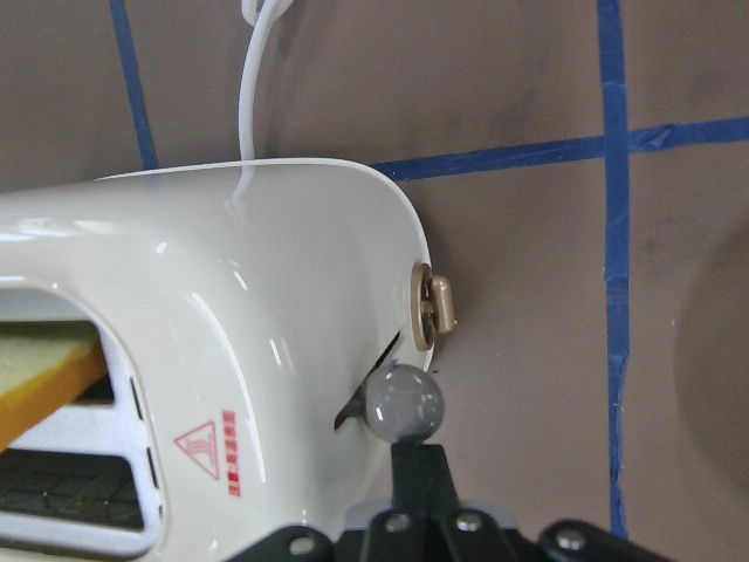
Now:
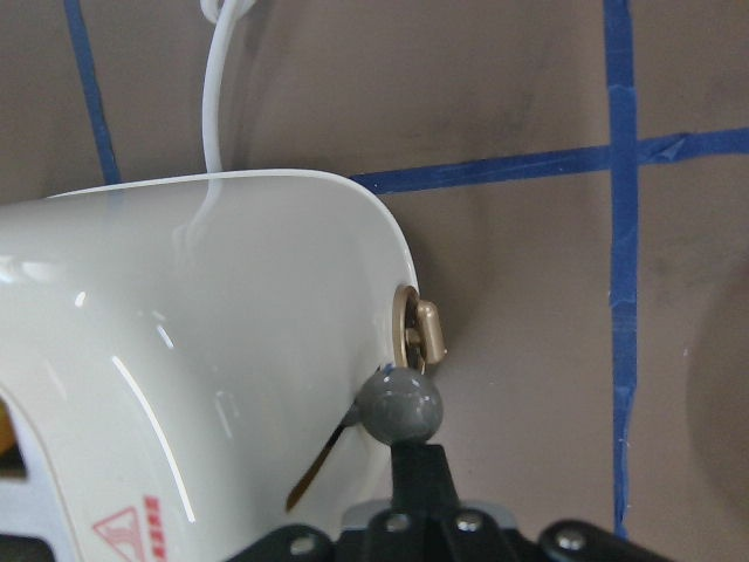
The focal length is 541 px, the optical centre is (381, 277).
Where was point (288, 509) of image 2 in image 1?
[336, 428]
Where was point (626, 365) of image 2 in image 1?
[619, 335]
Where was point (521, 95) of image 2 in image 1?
[525, 91]
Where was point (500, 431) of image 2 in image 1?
[505, 397]
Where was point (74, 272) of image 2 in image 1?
[163, 228]
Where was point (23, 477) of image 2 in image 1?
[111, 402]
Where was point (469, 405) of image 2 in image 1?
[477, 374]
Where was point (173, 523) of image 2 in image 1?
[246, 434]
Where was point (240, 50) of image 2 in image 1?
[272, 51]
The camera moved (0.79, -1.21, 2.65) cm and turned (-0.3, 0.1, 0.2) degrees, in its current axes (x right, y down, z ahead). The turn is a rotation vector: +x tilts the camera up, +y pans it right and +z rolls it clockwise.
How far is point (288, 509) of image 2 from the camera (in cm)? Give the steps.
Match in image 1: (336, 428)
Lens distortion: small
Without the rotation = (336, 428) rotated by (0.3, -0.1, -0.2) degrees = (336, 425)
Parallax in y = 425 − 509 = -84 px
Pixels from centre = 425 − 277 = 148 px
Depth = (focal length × move down − pixels from centre × move ahead) / parallax = (541 × (-1.21) − 148 × 2.65) / (-84) = (-654.61 − 392.2) / (-84) = -1046.81 / (-84) = 12.5 cm
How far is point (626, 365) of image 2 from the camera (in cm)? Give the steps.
Match in image 1: (619, 335)
Lens distortion: small
Without the rotation = (619, 335) rotated by (0.3, -0.1, -0.2) degrees = (618, 331)
Parallax in y = 331 − 365 = -34 px
Pixels from centre = 331 − 277 = 54 px
Depth = (focal length × move down − pixels from centre × move ahead) / parallax = (541 × (-1.21) − 54 × 2.65) / (-34) = (-654.61 − 143.1) / (-34) = -797.71 / (-34) = 23.5 cm
